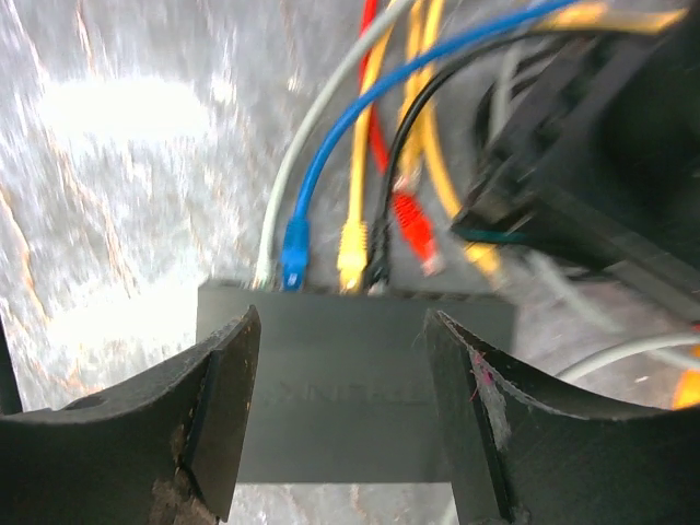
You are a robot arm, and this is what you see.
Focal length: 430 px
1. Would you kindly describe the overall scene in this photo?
A flat black box lies on a shiny grey marbled surface, with colourful cables running to its top edge and some loose cable ends nearby. Two dark gripper fingers reach in from the bottom of the view. A large, blurry black object fills the upper right.
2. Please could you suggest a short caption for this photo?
Colourful cables and a black box
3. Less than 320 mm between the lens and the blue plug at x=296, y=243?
yep
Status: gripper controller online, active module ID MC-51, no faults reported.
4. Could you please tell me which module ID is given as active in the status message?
The active module ID is MC-51.
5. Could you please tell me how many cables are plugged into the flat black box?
Four cables are plugged into the flat black box.
